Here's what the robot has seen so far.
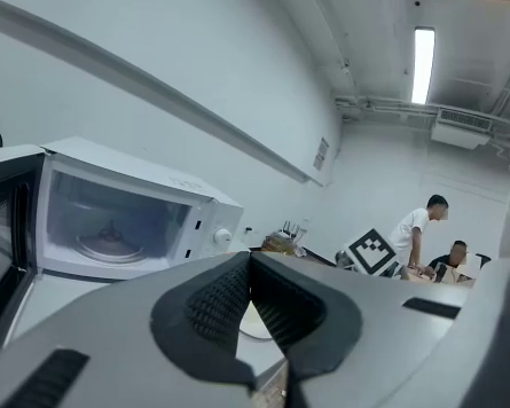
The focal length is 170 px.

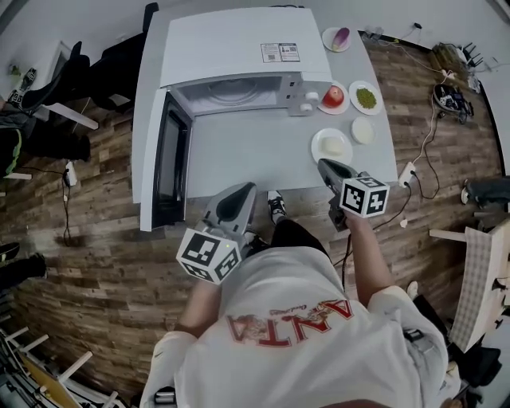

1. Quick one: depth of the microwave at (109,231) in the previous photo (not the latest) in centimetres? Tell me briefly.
About 39 centimeters.
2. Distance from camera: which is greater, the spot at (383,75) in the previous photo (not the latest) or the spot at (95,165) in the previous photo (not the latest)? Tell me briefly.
The spot at (383,75) in the previous photo (not the latest) is further.
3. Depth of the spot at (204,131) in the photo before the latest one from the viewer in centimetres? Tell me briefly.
Maybe 146 centimeters.
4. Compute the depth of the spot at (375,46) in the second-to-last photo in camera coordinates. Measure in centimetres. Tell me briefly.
The camera is 145 centimeters from the spot at (375,46) in the second-to-last photo.
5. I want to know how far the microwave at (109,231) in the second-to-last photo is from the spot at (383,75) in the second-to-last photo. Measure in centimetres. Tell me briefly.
The distance is about 350 centimeters.
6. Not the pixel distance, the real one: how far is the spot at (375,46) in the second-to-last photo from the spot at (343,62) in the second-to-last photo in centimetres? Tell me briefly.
Just about 54 centimeters.
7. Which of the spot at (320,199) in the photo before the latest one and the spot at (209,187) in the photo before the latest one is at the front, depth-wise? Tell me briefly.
The spot at (209,187) in the photo before the latest one.
